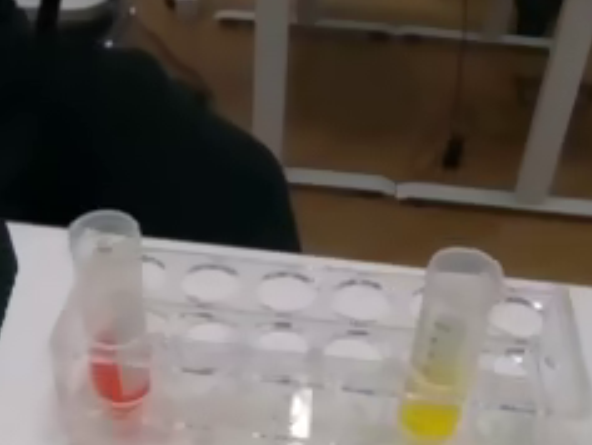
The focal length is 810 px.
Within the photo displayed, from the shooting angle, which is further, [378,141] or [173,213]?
[378,141]

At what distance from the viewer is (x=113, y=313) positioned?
0.350 metres

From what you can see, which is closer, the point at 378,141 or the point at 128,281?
the point at 128,281

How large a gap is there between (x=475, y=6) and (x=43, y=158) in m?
2.341

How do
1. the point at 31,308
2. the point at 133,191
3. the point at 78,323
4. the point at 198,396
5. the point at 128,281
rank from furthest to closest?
the point at 133,191 > the point at 31,308 > the point at 198,396 > the point at 78,323 > the point at 128,281

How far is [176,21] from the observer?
2.710 m

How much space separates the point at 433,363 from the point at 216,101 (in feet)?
6.562

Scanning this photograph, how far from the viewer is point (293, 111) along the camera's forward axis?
7.316 feet

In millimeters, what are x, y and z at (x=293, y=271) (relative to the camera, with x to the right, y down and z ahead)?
(-2, 25, 404)

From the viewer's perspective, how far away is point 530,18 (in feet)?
8.907

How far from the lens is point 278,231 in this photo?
1.019 metres

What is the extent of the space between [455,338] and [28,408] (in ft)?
0.744

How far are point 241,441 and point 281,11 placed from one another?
4.455 feet

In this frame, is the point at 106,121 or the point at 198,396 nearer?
the point at 198,396

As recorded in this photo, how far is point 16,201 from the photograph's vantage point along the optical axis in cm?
84.2

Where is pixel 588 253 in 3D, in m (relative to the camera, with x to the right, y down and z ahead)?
(0.626, 0.069, 1.762)

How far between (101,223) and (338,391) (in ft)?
0.471

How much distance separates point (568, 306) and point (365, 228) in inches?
54.80

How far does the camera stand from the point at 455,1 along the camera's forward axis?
2945 mm

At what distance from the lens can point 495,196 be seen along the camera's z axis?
1.862 metres

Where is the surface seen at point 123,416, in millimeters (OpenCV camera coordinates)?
(-87, 97, 399)

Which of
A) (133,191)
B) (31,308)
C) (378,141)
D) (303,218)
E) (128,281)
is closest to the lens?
(128,281)

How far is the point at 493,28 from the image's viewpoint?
8.578 feet
